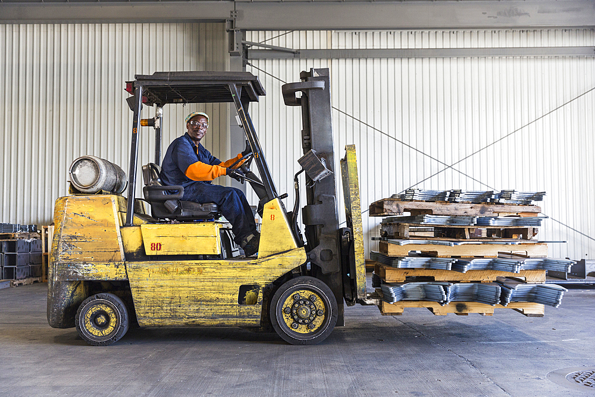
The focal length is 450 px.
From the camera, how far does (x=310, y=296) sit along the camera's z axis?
4312mm

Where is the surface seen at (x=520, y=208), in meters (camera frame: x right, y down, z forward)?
(2.34, 0.10, 4.68)

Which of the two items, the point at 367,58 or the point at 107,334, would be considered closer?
the point at 107,334

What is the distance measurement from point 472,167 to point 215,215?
28.8 feet

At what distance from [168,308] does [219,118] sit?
7909 millimetres

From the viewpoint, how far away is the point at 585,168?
1148cm

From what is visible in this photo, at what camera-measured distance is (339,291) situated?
448 cm

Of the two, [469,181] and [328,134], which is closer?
[328,134]

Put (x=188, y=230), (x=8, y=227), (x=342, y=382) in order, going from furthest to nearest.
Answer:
(x=8, y=227) → (x=188, y=230) → (x=342, y=382)

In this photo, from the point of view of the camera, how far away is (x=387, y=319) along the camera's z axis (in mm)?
5785

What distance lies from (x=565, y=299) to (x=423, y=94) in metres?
6.11

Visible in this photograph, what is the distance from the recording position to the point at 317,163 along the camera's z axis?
4.36 meters

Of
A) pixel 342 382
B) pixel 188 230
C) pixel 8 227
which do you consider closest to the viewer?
pixel 342 382

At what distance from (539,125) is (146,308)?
1094 cm

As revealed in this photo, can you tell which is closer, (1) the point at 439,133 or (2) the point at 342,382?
(2) the point at 342,382

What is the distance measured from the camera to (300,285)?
4.30 metres

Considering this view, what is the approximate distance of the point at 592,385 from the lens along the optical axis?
3.23 metres

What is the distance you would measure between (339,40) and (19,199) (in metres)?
9.22

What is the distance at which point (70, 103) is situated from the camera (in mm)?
11625

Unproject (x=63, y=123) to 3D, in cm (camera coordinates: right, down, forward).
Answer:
(-607, -195, 1159)

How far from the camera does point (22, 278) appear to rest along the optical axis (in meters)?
10.1

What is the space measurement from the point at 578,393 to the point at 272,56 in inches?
393

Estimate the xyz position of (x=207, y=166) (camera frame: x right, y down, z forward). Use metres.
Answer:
(-0.87, -0.31, 4.36)
